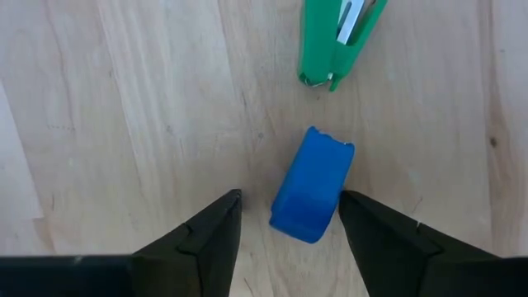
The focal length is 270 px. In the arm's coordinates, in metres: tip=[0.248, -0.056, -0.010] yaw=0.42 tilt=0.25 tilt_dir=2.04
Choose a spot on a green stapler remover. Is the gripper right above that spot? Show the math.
Green stapler remover: pixel (338, 41)
Going straight down, the gripper lands at: (290, 197)
Offset right in the image ≈ 0.015 m
Offset up in the image ≈ 0.057 m
Image right, in the arm's axes = (cos(yaw), sin(yaw)) = (cos(0.42), sin(0.42)) = (0.913, 0.408)
Image up, in the arm's axes = (-sin(yaw), cos(yaw)) = (-0.408, 0.913)
Move = offset right × image right + offset up × image up = 0.015 × (0.913, 0.408) + 0.057 × (-0.408, 0.913) = (-0.010, 0.058) m
New position = tip + move = (0.248, -0.056) + (-0.010, 0.058) = (0.238, 0.002) m
Length of the move = √((-0.010)² + 0.058²) = 0.059 m
Lined up (within 0.02 m)? 0.059 ≥ 0.02, so no
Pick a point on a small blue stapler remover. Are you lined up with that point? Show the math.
Small blue stapler remover: pixel (313, 185)
Going straight down, the gripper lands at: (290, 197)
Offset right in the image ≈ 0.007 m
Offset up in the image ≈ 0.010 m
Image right, in the arm's axes = (cos(yaw), sin(yaw)) = (cos(0.42), sin(0.42)) = (0.913, 0.408)
Image up, in the arm's axes = (-sin(yaw), cos(yaw)) = (-0.408, 0.913)
Move = offset right × image right + offset up × image up = 0.007 × (0.913, 0.408) + 0.010 × (-0.408, 0.913) = (0.002, 0.012) m
New position = tip + move = (0.248, -0.056) + (0.002, 0.012) = (0.250, -0.044) m
Length of the move = √(0.002² + 0.012²) = 0.012 m
Lined up (within 0.02 m)? 0.012 < 0.02, so yes
